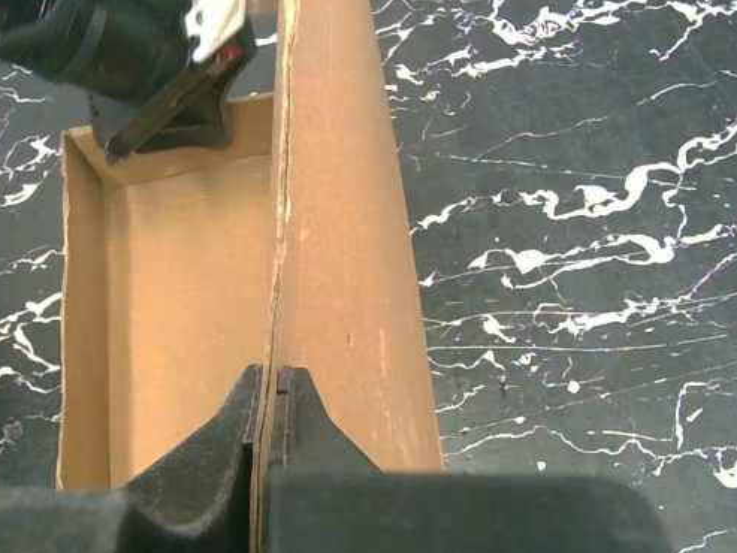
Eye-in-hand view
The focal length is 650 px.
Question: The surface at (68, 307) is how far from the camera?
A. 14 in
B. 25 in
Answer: A. 14 in

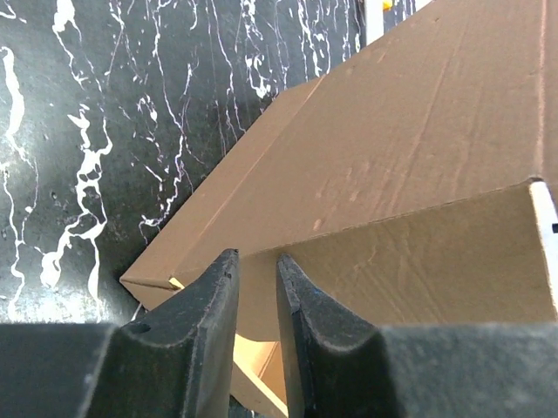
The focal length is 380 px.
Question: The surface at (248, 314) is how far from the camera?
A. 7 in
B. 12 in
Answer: A. 7 in

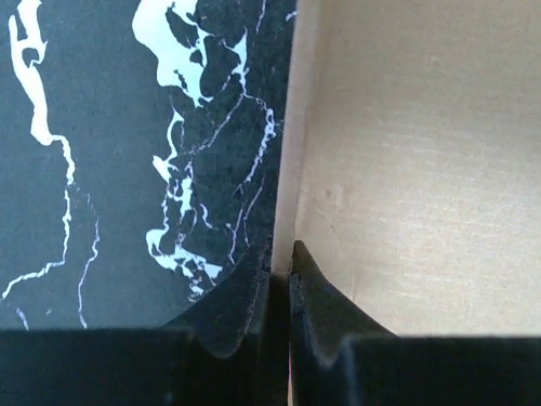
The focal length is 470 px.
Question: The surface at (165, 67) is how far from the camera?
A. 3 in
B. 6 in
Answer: B. 6 in

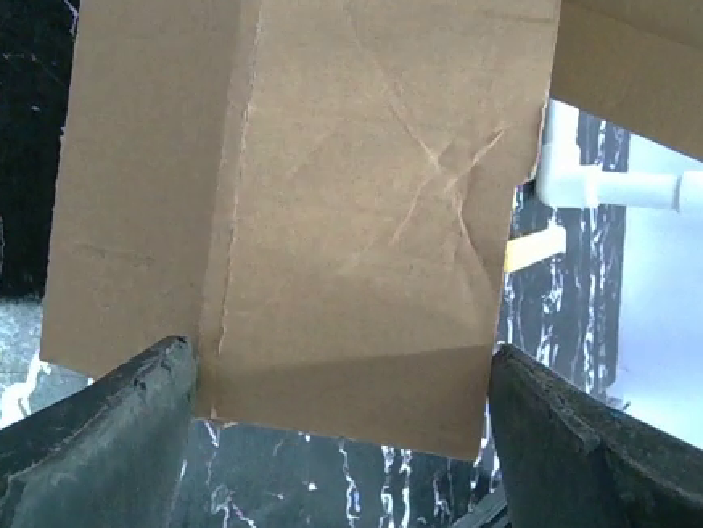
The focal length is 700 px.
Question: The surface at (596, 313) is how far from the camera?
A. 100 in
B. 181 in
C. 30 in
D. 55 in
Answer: C. 30 in

